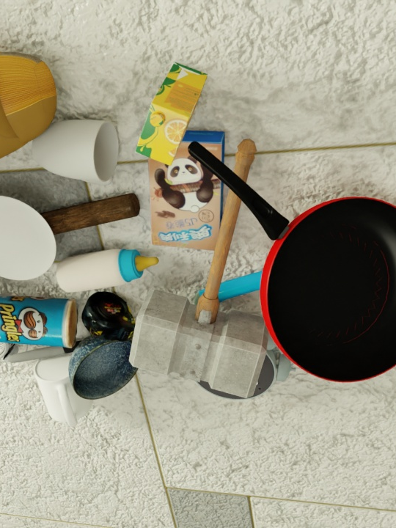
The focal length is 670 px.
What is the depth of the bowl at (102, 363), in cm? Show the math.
Opposite edges: (68, 369), (136, 369)
Real span ≈ 10.2 cm
Span in the image = 136 - 68 = 68 px
Depth = focal length * real span / span in the image = 670 * 10.2 / 68 = 100.5 cm
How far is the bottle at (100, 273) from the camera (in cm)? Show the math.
Opposite edges: (56, 277), (158, 260)
Real span ≈ 14.1 cm
Span in the image = sqrt((158 - 56)^2 + (277 - 260)^2) = 103 px
Depth = focal length * real span / span in the image = 670 * 14.1 / 103 = 91.7 cm
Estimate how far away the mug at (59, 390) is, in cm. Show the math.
Opposite edges: (44, 359), (74, 426)
Real span ≈ 11.5 cm
Span in the image = sqrt((74 - 44)^2 + (426 - 359)^2) = 73 px
Depth = focal length * real span / span in the image = 670 * 11.5 / 73 = 105.5 cm
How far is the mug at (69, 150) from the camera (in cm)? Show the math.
Opposite edges: (31, 150), (119, 150)
Real span ≈ 10.7 cm
Span in the image = 119 - 31 = 88 px
Depth = focal length * real span / span in the image = 670 * 10.7 / 88 = 81.5 cm
